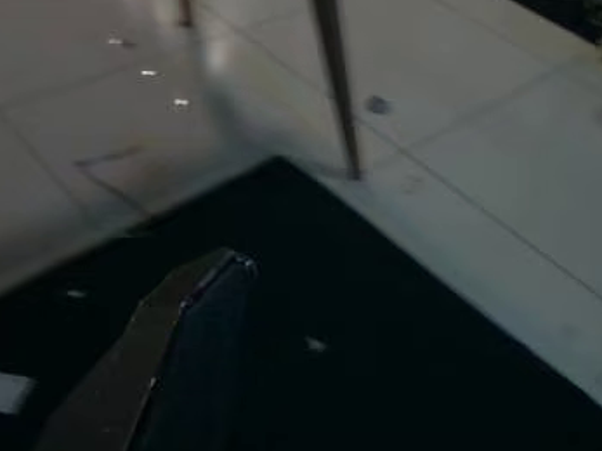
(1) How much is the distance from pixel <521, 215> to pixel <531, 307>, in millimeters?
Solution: ~206 mm
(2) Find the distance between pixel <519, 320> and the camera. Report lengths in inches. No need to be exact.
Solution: ~42 in
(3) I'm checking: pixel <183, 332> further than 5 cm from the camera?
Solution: yes
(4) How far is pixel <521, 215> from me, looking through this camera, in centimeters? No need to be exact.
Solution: ~122 cm
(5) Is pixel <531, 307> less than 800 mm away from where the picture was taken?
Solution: no
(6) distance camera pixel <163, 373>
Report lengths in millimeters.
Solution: ~79 mm
